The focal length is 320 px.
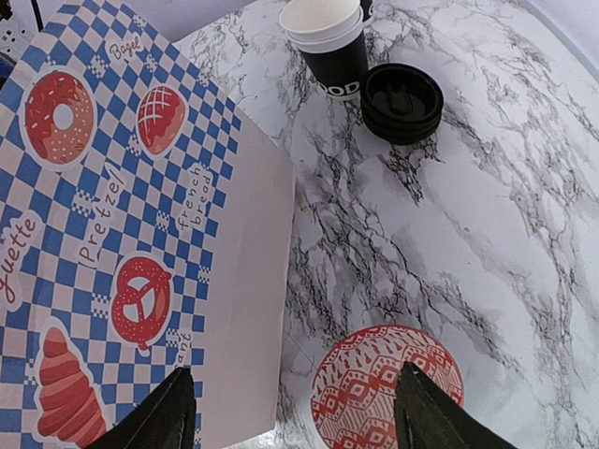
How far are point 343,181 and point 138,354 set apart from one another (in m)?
0.264

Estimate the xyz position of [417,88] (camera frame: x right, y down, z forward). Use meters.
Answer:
(0.141, -0.150, 0.321)

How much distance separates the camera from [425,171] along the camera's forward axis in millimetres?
317

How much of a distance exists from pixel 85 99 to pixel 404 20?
46.0cm

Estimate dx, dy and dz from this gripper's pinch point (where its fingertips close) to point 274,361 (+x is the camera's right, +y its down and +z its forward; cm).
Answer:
(-1.8, 8.4, 20.2)

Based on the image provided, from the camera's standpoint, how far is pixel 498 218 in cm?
27.3

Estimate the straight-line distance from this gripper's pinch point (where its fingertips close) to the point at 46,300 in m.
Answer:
0.114

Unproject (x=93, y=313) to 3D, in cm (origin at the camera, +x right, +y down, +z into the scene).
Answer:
(-9.9, 4.5, 13.5)

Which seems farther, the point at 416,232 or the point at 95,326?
the point at 416,232

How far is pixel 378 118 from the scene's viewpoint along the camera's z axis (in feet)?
1.019

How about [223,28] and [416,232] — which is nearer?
[416,232]

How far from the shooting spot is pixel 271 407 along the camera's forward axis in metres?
0.283

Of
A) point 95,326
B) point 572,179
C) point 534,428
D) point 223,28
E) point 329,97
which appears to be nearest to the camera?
point 95,326

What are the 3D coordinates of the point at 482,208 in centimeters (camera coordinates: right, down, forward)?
(18.9, -1.4, 28.2)

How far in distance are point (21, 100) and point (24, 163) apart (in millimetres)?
29

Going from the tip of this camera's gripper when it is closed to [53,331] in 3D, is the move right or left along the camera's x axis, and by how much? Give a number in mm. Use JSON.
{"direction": "left", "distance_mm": 109}

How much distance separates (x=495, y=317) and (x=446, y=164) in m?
0.164

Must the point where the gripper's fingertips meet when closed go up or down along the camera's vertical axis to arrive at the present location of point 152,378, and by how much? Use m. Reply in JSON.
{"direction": "down", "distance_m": 0.040}

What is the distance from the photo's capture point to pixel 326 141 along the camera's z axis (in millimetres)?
374

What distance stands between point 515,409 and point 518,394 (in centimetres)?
1.4

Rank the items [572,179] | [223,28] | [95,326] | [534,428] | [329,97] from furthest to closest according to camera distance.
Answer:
[223,28]
[329,97]
[572,179]
[534,428]
[95,326]

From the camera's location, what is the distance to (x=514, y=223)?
0.265 m

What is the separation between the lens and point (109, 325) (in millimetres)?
144

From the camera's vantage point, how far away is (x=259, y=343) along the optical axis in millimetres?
276

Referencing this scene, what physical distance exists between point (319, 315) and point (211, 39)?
558mm

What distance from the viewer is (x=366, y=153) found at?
34.9cm
